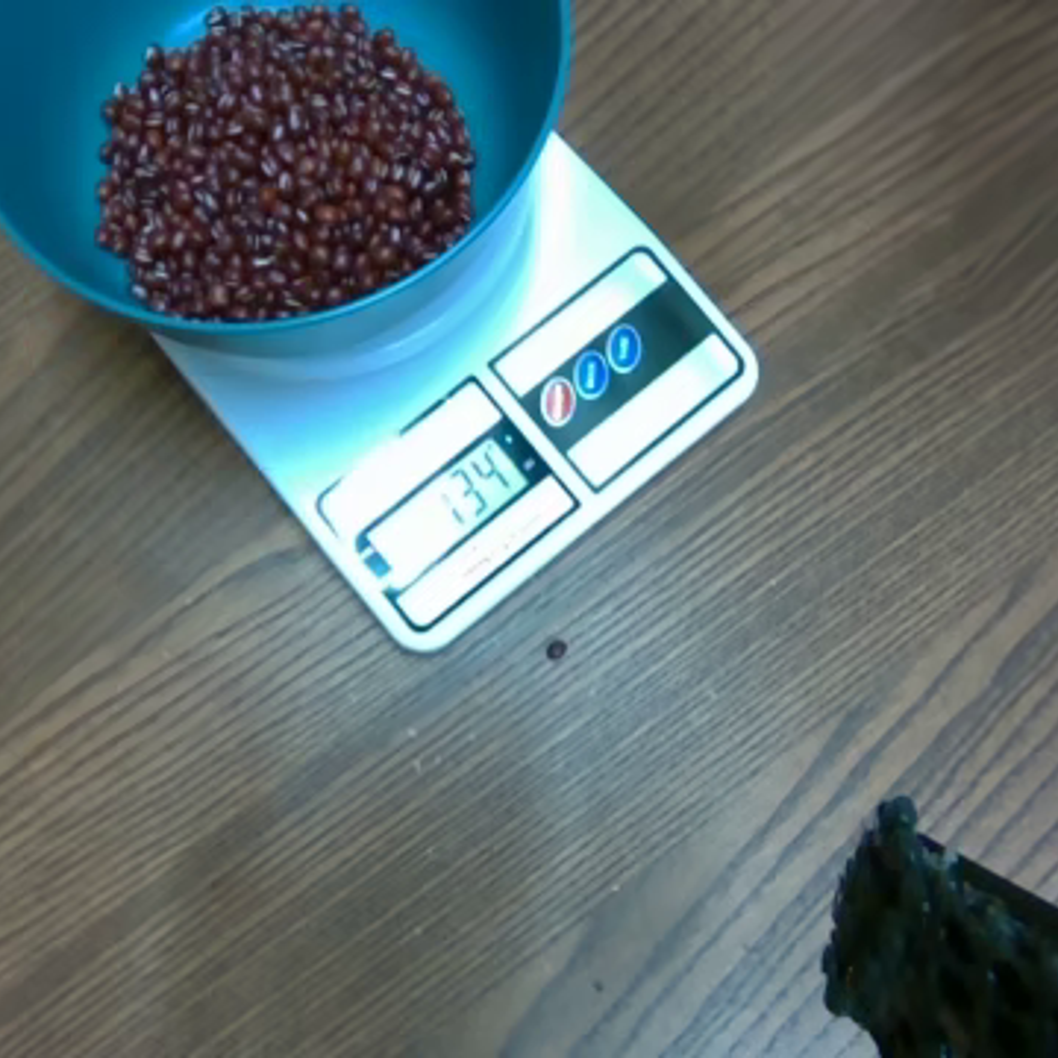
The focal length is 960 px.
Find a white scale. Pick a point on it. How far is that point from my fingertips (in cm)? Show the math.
Where the fingertips would meet: pixel (394, 870), depth ≈ 9.5 cm
White scale: pixel (480, 427), depth ≈ 31.1 cm
Forward = object depth − fingertip depth = 31.1 − 9.5 = 21.6 cm
Right of the fingertips ≈ 2.6 cm
Down from the fingertips ≈ -6.8 cm
Straight-line distance = √(forward² + right² + down²) = √(21.6² + 2.6² + (-6.8)²) = 22.8 cm
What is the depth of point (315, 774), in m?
0.31
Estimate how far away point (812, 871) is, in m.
0.30
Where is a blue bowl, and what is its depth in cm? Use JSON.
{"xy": [42, 54], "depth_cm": 28.1}
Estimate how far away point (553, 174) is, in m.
0.32
